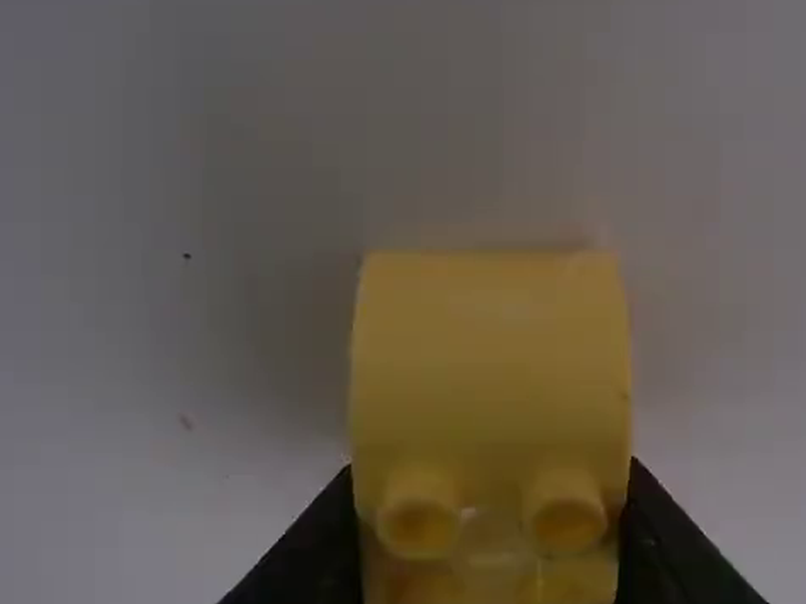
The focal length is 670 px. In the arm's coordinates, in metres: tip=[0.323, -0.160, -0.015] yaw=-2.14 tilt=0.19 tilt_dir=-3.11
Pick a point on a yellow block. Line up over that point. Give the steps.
Yellow block: pixel (492, 355)
Spot straight below the gripper: (493, 496)
Offset right in the picture ~ -0.001 m
Offset up in the picture ~ 0.031 m
Picture right, in the arm's axes = (cos(yaw), sin(yaw)) = (cos(-2.14), sin(-2.14)) = (-0.539, -0.842)
Picture up, in the arm's axes = (-sin(yaw), cos(yaw)) = (0.842, -0.539)
Move = offset right * picture right + offset up * picture up = -0.001 * (-0.539, -0.842) + 0.031 * (0.842, -0.539) = (0.027, -0.016) m
Goal = tip + move = (0.323, -0.160) + (0.027, -0.016) = (0.350, -0.176) m
Length of the move = sqrt(0.027**2 + (-0.016)**2) = 0.031 m
Lined up before moving (within 0.02 m)? 0.031 >= 0.02, so no
